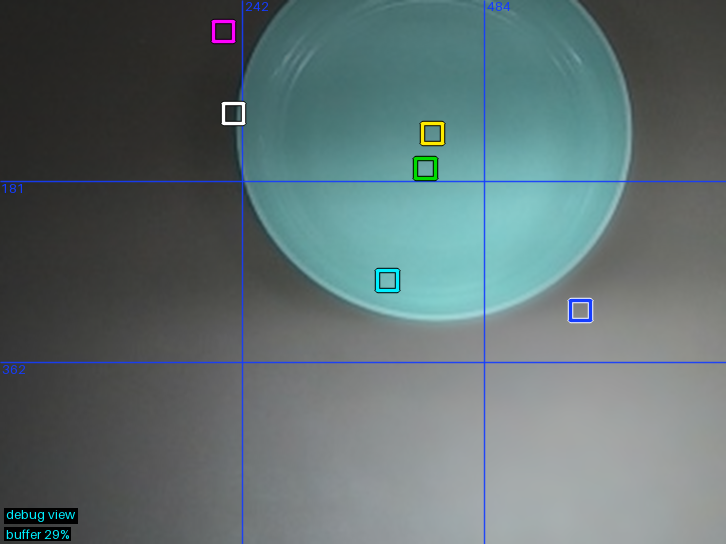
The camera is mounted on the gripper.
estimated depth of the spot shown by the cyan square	19.2 in
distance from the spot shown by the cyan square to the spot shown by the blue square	3.9 in
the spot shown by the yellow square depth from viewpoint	19.8 in
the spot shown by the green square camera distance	19.7 in
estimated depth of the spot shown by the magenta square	20.5 in
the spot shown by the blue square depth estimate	19.4 in
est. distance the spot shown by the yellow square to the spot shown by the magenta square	5.0 in
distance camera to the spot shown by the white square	20.2 in
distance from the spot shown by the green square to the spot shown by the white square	4.2 in
